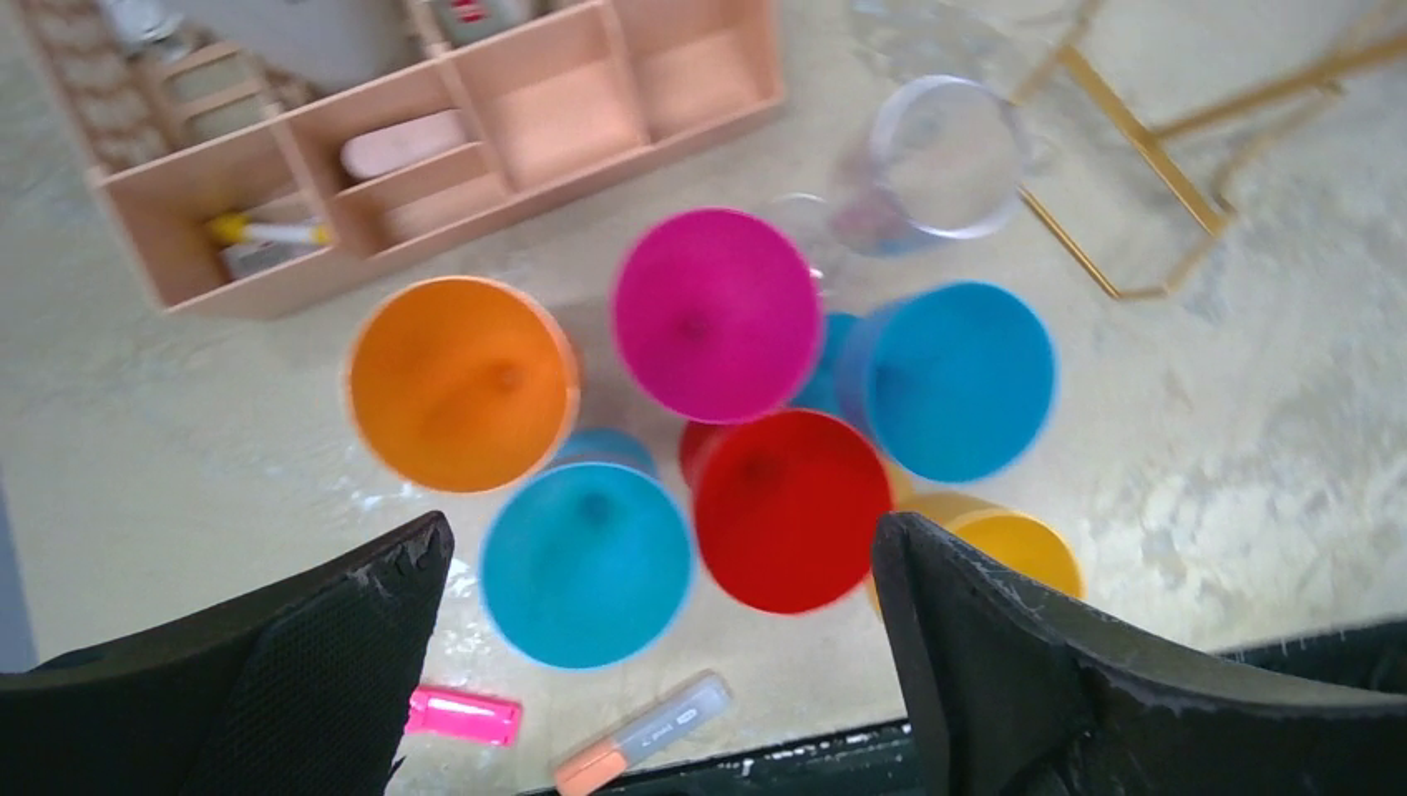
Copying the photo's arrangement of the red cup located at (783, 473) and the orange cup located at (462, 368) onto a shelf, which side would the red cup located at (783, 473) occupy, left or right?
Right.
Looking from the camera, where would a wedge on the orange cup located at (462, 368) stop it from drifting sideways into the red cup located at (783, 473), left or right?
Right.
